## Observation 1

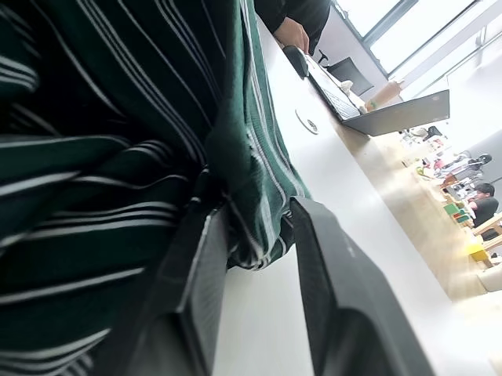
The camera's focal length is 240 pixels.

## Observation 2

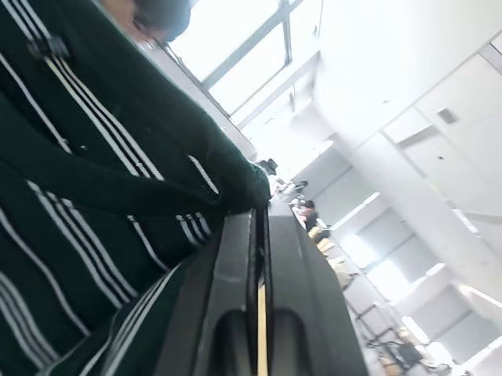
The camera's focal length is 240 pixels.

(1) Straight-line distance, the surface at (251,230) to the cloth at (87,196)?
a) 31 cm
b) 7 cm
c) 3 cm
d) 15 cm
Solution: b
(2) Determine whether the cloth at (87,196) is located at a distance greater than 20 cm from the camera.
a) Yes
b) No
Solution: b
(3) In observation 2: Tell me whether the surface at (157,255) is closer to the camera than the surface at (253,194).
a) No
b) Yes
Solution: a
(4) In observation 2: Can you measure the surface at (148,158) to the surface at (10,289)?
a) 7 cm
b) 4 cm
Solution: a
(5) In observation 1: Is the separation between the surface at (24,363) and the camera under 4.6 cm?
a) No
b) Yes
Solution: a
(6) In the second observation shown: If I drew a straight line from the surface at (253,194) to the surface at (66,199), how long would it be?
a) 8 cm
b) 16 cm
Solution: a
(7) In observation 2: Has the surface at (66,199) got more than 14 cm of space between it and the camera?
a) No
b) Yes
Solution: a
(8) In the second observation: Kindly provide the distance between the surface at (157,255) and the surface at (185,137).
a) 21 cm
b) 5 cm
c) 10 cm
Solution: b
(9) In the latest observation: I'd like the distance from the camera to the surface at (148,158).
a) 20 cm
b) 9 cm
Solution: b
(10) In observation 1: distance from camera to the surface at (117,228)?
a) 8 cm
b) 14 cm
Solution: a
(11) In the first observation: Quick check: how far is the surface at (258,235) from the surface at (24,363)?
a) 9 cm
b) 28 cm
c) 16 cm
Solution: a
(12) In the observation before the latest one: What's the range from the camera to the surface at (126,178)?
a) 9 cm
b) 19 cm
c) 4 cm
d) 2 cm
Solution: a
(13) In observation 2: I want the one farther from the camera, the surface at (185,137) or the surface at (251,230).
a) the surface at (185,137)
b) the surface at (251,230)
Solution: a
